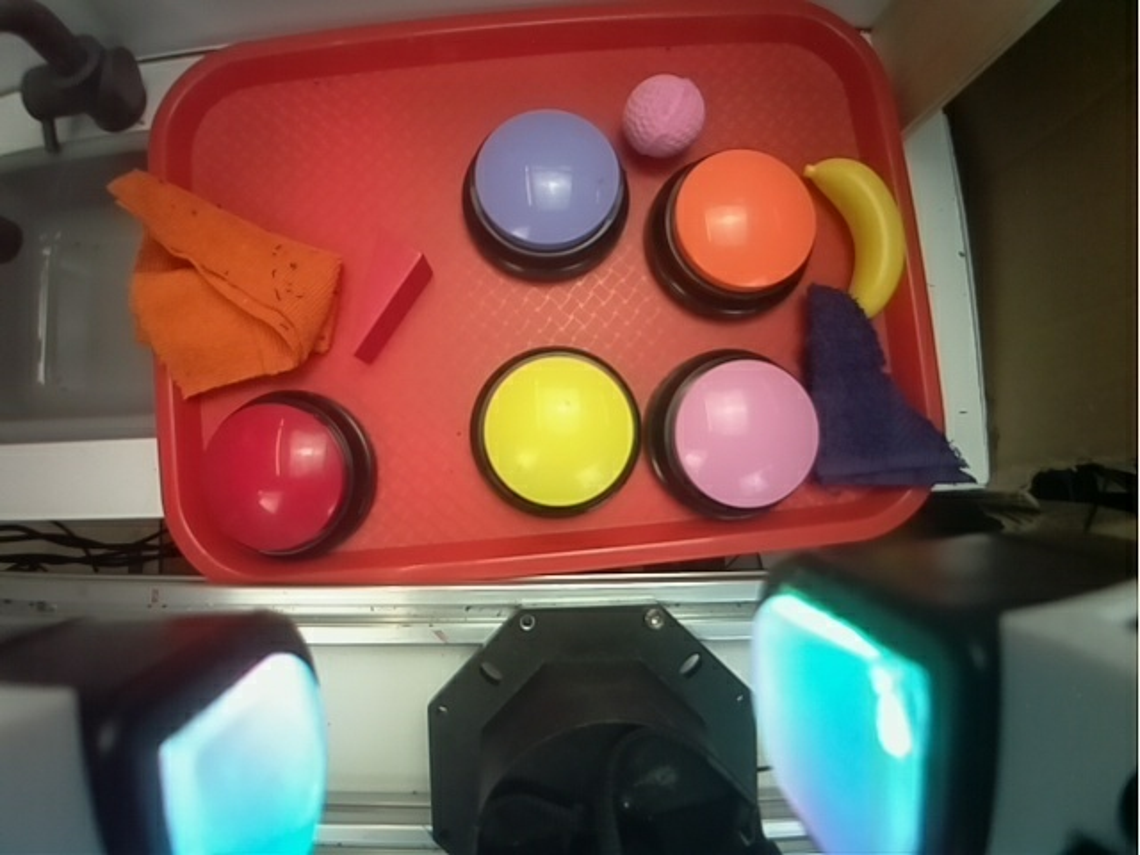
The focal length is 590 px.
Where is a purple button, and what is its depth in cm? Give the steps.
Pixel: (547, 173)
Opposite edges: (474, 180), (620, 180)
Size in the image = 620 - 474 = 146 px
Actual size ~ 7.0 cm
Depth = focal length * actual size / size in the image = 590 * 7.0 / 146 = 28.3 cm
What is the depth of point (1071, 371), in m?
0.268
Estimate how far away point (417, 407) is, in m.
0.303
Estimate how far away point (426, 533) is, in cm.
29.8
